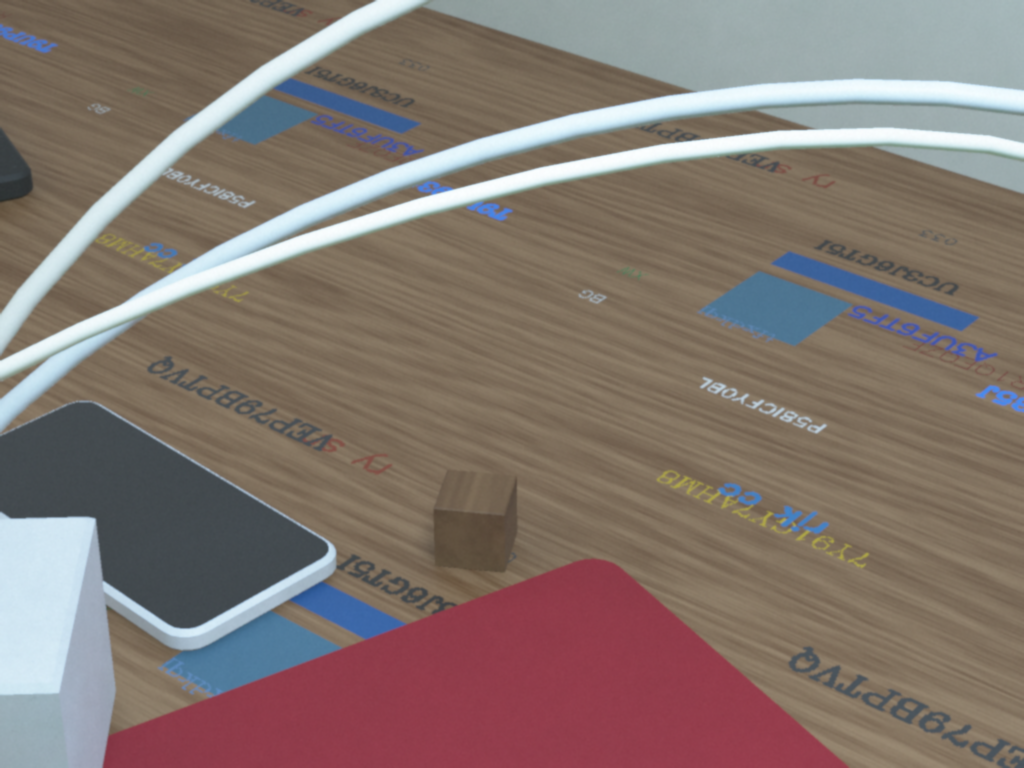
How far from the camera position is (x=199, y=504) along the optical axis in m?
0.791

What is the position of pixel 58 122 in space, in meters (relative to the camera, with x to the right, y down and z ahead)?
(-0.208, -0.120, 1.074)

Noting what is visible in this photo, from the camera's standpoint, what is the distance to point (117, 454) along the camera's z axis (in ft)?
2.683

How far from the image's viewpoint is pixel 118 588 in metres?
0.750

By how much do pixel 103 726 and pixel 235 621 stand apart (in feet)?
0.220

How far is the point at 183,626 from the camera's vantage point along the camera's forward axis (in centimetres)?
73.2

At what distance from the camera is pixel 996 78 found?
991mm

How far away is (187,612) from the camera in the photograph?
73.9cm

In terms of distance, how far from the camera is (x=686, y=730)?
69.9 centimetres

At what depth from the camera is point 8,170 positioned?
1.004 metres

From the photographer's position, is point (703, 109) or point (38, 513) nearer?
point (703, 109)

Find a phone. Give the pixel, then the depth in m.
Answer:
(159, 525), 0.780 m

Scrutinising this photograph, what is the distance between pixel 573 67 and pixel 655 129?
0.260 ft

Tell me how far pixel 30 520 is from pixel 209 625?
0.080 meters

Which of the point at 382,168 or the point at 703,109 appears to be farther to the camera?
the point at 382,168

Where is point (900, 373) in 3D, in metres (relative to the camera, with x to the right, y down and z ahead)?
(0.145, -0.004, 0.878)

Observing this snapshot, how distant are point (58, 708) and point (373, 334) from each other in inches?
12.41

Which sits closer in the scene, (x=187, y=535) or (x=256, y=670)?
(x=256, y=670)
